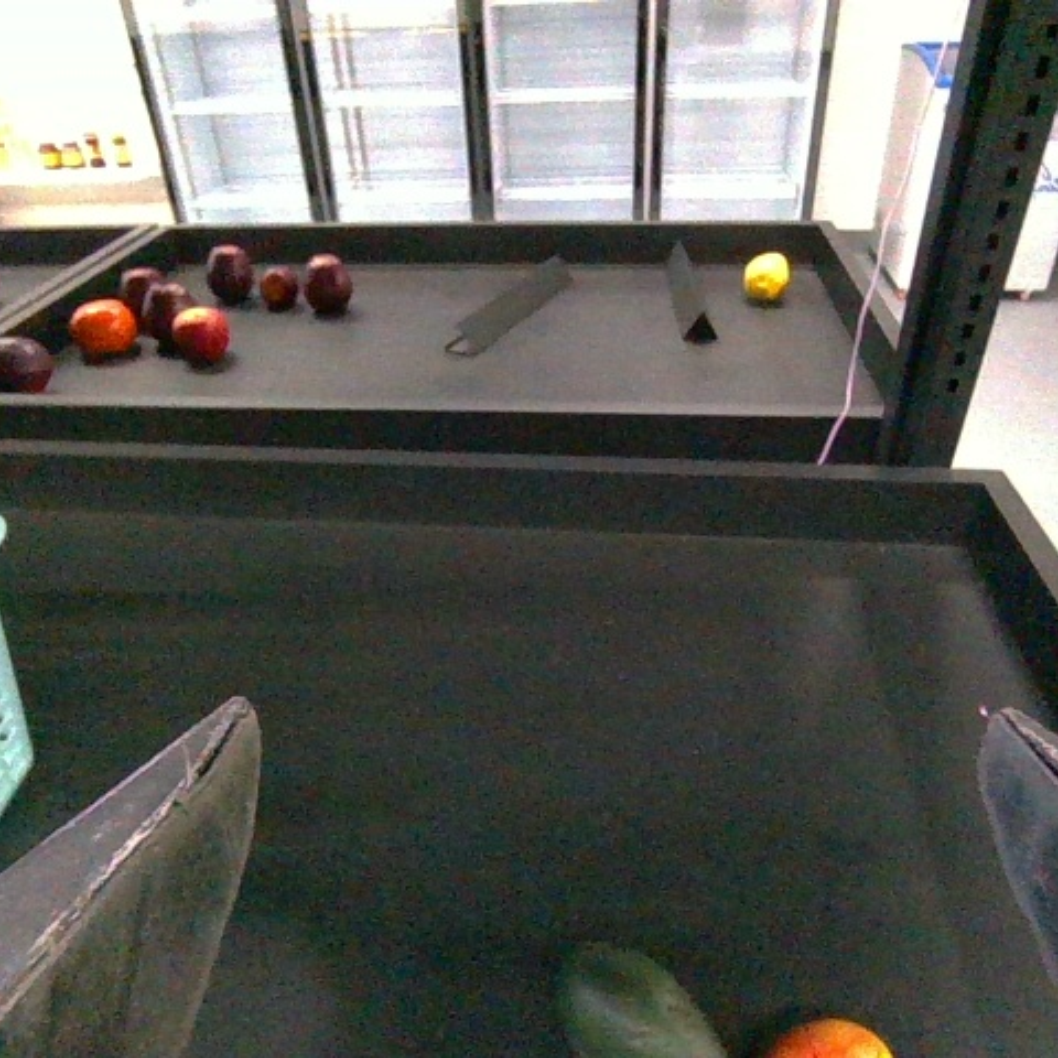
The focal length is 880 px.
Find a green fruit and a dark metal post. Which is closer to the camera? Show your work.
Green fruit: pixel (622, 1003), depth ≈ 43.8 cm
Dark metal post: pixel (1019, 42), depth ≈ 62.5 cm
Compare the depths: 43.8 < 62.5
Closer to the camera: green fruit
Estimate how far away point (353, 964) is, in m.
0.498
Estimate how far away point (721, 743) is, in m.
0.637
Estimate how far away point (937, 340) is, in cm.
77.3
